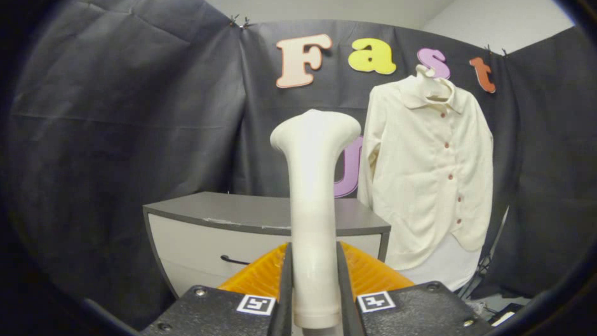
Guess how far the garment steamer at x=313, y=202 is from the lens. The range from the camera to the garment steamer at x=313, y=202 is 147mm.
Give the 3D distance separating the grey cabinet at x=204, y=235 and the cream shirt at x=434, y=172. Between the grey cabinet at x=204, y=235 and the cream shirt at x=434, y=172, the distance is 579mm.
Distance of the point at x=295, y=5 from the lens? In camera coordinates, the point at x=295, y=5 has a depth of 1658mm.
Which lies at a shorter distance from the camera: the cream shirt at x=434, y=172 or the grey cabinet at x=204, y=235? Between the cream shirt at x=434, y=172 and the grey cabinet at x=204, y=235, the one closer to the camera is the grey cabinet.
Depth difference? the point at x=282, y=6 vs. the point at x=227, y=42. The front-to-back separation from the point at x=227, y=42 back to the point at x=282, y=6 is 887mm.
Roughly how far is the garment steamer at x=313, y=202 from the point at x=462, y=187 in the actual scene? The vector from the garment steamer at x=313, y=202 to the point at x=462, y=187 has a length of 551mm.
Can you measure the point at x=160, y=59 to the point at x=295, y=5? The estimated distance from the point at x=295, y=5 to the point at x=160, y=59 is 2109mm.
Can you tell how far the point at x=145, y=113 is from the camera? Along the camera's viewing axis, the point at x=145, y=113 is 496mm out.
